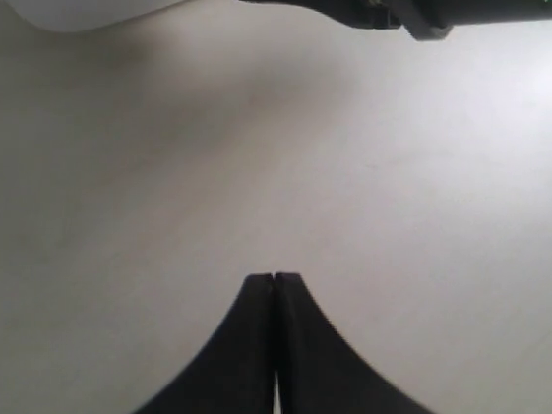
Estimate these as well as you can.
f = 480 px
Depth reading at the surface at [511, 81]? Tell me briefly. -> The surface at [511, 81] appears at a camera distance of 0.297 m.
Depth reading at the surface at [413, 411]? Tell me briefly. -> The surface at [413, 411] appears at a camera distance of 0.065 m.
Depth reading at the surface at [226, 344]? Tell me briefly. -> The surface at [226, 344] appears at a camera distance of 0.084 m.
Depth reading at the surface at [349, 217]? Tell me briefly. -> The surface at [349, 217] appears at a camera distance of 0.230 m.
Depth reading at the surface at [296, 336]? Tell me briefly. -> The surface at [296, 336] appears at a camera distance of 0.087 m.
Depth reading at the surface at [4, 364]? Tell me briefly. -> The surface at [4, 364] appears at a camera distance of 0.167 m.
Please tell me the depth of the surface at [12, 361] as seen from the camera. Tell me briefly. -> The depth of the surface at [12, 361] is 0.168 m.
